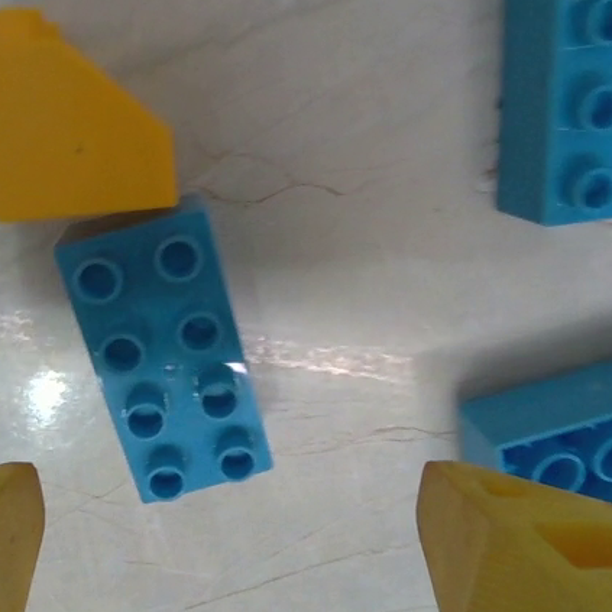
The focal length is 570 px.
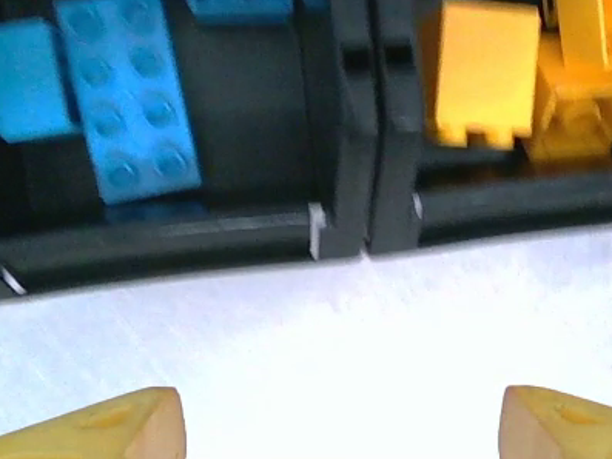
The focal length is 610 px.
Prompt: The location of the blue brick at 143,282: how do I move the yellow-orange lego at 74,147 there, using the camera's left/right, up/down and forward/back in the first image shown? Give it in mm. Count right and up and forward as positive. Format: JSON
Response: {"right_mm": 9, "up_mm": -23, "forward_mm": 18}

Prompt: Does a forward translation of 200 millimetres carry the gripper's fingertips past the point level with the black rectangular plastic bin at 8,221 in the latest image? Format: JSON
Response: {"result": true}

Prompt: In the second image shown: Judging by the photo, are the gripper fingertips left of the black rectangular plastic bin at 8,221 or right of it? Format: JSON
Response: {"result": "right"}

